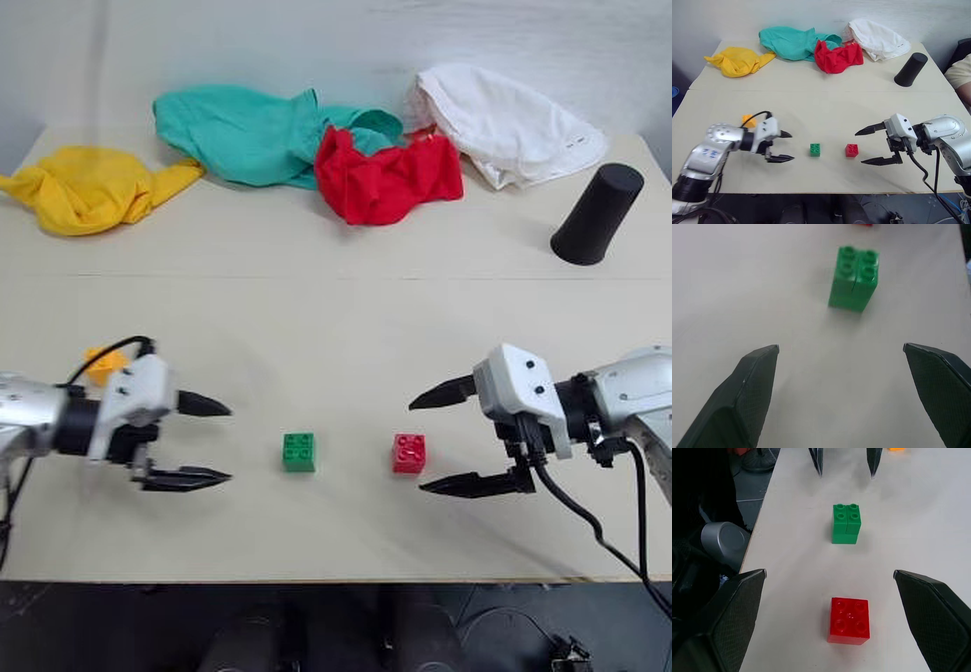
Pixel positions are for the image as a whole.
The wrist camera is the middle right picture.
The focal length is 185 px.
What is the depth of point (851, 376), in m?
0.131
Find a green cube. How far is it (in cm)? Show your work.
Position in the image: (853, 278)
Edges: (849, 310), (861, 249)
Apparent span = √((861 - 849)² + (310 - 249)²) = 62 px
Actual span ≈ 4.7 cm
Depth = focal length × actual span / apparent span = 185 × 4.7 / 62 = 14.0 cm
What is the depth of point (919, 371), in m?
0.087
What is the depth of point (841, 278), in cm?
13.2
